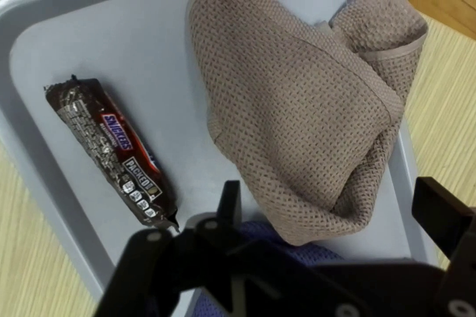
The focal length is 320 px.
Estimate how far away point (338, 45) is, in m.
0.259
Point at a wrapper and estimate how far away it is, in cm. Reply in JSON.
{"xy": [114, 153], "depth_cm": 23.4}
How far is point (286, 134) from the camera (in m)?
0.259
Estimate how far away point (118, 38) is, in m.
0.241
